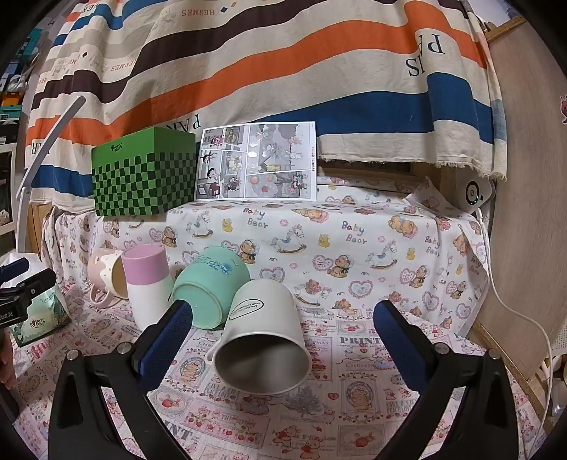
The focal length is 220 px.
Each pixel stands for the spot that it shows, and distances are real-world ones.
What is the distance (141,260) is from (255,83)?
0.368 meters

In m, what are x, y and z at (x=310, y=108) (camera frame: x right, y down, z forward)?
(0.051, -0.246, 0.359)

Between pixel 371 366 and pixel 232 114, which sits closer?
pixel 371 366

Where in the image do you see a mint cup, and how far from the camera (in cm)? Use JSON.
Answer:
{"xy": [209, 287], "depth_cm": 23.7}

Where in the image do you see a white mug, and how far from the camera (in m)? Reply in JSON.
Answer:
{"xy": [264, 329], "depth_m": 0.156}

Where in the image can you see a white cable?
(549,348)

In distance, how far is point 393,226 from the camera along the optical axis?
0.270 m

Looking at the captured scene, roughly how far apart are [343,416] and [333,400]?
2.1 centimetres

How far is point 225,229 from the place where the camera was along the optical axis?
0.297 meters

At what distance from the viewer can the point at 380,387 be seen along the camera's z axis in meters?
0.167

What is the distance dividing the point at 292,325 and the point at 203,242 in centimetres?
19.7

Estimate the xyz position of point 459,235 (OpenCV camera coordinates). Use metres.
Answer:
(0.266, -0.004, 0.252)

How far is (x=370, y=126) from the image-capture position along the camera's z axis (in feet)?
0.928

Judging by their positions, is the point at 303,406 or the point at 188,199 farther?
the point at 188,199

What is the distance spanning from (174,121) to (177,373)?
1.478 ft

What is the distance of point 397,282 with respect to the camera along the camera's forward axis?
0.291m

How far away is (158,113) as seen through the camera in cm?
34.1

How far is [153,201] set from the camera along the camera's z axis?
0.280 metres

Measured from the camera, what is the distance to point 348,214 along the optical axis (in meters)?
0.278

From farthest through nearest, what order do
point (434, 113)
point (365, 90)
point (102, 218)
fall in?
point (102, 218) > point (365, 90) > point (434, 113)
